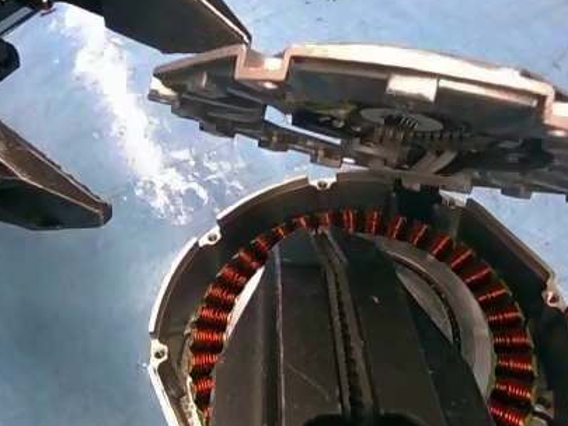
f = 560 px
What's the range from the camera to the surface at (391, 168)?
~5.4 inches

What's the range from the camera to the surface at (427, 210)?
~6.0 inches

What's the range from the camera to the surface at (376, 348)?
~2.7 inches

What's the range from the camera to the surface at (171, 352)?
~5.3 inches

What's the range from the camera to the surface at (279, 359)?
~2.6 inches

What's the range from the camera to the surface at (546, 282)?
~5.1 inches

